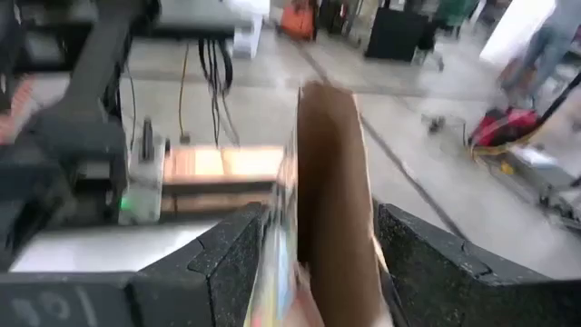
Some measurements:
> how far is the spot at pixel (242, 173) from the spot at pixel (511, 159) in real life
Best guess: 269.8cm.
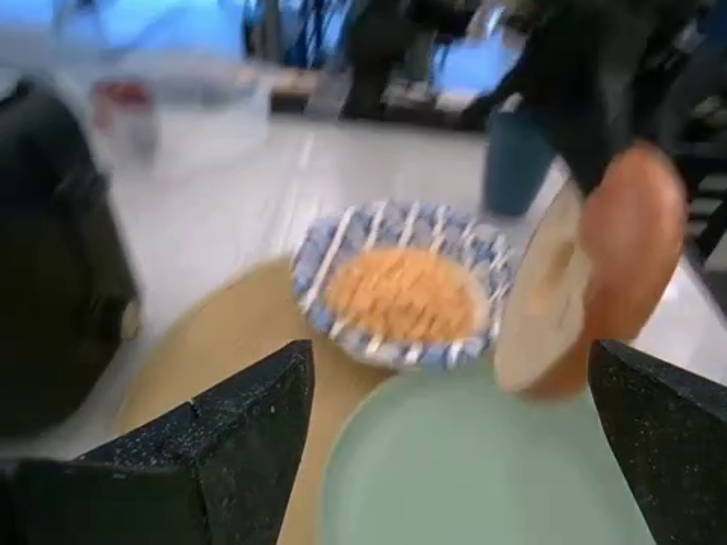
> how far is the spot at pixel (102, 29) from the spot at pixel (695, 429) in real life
Best guess: 422.4cm.
